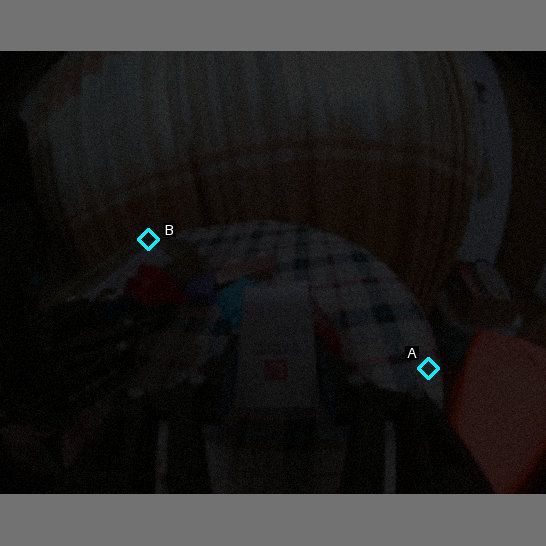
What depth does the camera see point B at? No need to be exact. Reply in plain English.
Around 0.36 metres.
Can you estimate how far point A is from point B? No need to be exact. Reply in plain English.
About 0.47 metres apart.
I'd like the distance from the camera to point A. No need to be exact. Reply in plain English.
It's about 0.13 metres away.
